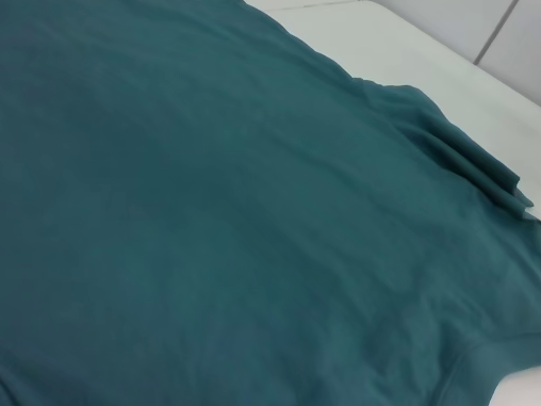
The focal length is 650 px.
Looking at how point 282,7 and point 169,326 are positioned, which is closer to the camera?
point 169,326

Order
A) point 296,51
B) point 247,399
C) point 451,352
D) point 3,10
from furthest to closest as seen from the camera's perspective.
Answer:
point 296,51 → point 3,10 → point 451,352 → point 247,399

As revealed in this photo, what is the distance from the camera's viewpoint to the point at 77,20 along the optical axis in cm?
52.1

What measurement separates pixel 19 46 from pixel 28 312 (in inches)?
9.44

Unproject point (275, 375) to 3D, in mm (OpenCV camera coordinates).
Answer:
(2, 84, 320)

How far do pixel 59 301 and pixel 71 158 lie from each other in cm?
11.2

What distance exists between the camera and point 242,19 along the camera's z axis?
661mm

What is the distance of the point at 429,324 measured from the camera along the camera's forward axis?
399mm

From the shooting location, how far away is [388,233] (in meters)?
0.458

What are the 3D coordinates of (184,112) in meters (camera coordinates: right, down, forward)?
(-0.063, -0.067, 0.477)

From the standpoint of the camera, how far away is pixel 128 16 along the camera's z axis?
56.4 cm

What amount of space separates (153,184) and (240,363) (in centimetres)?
13.3

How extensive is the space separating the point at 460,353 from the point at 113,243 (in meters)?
0.212

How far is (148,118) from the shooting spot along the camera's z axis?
0.452 metres

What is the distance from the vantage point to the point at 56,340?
0.287 metres

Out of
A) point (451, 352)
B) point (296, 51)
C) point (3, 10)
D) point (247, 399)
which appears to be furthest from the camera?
point (296, 51)

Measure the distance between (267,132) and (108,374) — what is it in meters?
0.263

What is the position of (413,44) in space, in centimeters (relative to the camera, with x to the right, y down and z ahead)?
(18.7, -20.8, 84.1)

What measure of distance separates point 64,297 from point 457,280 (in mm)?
264

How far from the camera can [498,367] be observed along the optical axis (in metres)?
0.394

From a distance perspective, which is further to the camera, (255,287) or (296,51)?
(296,51)

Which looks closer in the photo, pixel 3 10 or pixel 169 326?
pixel 169 326

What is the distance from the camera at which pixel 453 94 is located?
2.461 feet
